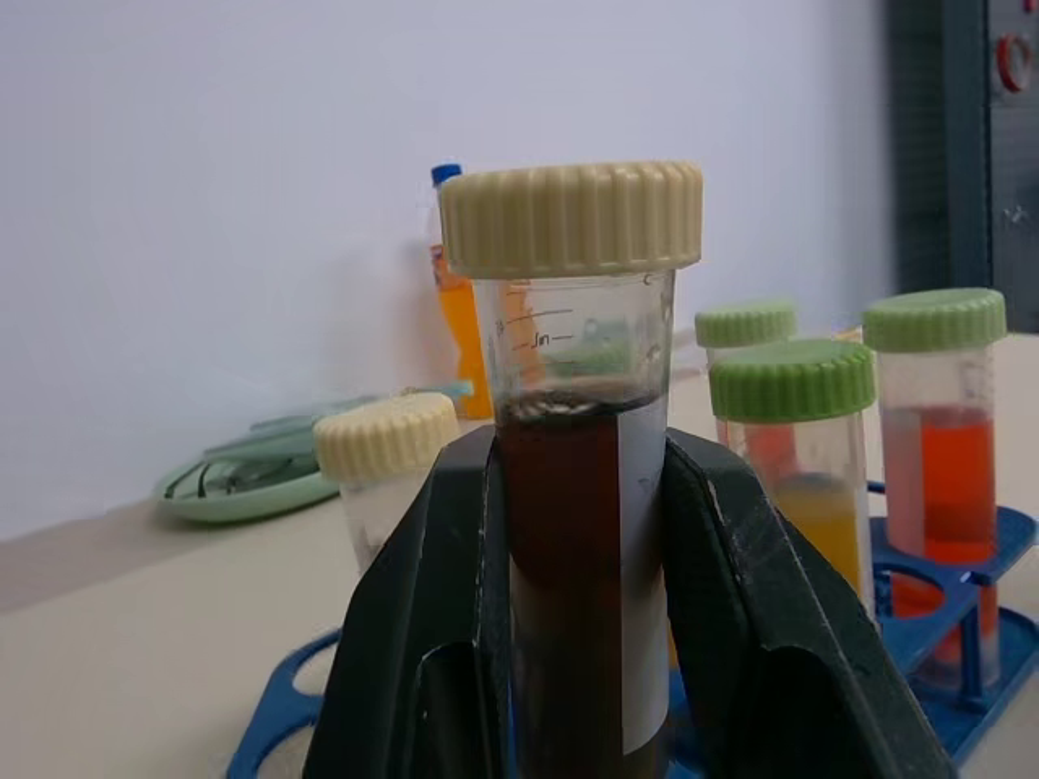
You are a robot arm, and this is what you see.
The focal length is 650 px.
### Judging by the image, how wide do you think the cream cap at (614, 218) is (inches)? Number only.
0.5

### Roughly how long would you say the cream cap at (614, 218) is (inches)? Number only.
1.2

